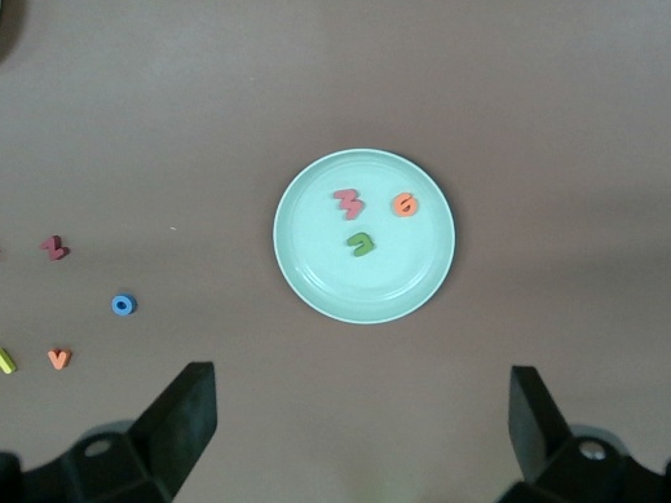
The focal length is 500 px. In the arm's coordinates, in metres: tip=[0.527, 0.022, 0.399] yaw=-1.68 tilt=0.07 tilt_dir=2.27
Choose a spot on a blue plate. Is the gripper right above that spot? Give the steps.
Blue plate: pixel (366, 267)
Where the gripper would land: (403, 189)
Gap right in the image ≈ -0.044 m
Gap up in the image ≈ -0.089 m
Image right, in the arm's axes = (cos(yaw), sin(yaw)) = (cos(-1.68), sin(-1.68)) = (-0.109, -0.994)
Image up, in the arm's axes = (-sin(yaw), cos(yaw)) = (0.994, -0.109)
Move = gap right × image right + gap up × image up = -0.044 × (-0.109, -0.994) + (-0.089) × (0.994, -0.109) = (-0.084, 0.053) m
Goal = tip + move = (0.527, 0.022) + (-0.084, 0.053) = (0.443, 0.075) m
Distance to move = √((-0.084)² + 0.053²) = 0.099 m
Lined up (within 0.02 m)? 0.099 ≥ 0.02, so no
